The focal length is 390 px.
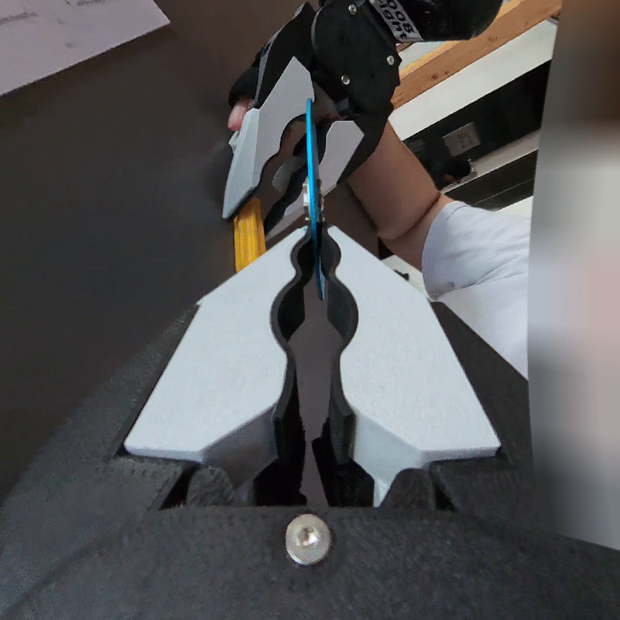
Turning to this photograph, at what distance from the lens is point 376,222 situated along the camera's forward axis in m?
0.468

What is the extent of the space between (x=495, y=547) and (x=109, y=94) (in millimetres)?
223

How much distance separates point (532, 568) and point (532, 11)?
3.125 metres

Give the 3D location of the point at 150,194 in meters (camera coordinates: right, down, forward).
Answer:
(-0.076, -0.057, 0.187)

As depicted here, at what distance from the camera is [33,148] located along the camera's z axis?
0.144 m

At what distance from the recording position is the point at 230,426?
71 millimetres

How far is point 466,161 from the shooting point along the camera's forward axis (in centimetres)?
463.5

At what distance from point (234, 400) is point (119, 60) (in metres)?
0.210

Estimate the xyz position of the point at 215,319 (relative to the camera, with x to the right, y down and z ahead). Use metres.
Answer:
(-0.021, 0.001, 0.093)

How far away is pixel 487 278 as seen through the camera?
0.403 metres

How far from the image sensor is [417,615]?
0.157ft

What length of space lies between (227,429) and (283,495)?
0.142m

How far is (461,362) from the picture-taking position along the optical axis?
80 mm

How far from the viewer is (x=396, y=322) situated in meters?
0.090

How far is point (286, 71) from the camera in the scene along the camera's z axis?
0.214 metres

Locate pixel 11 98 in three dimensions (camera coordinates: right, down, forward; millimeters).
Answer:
(-111, -80, 142)
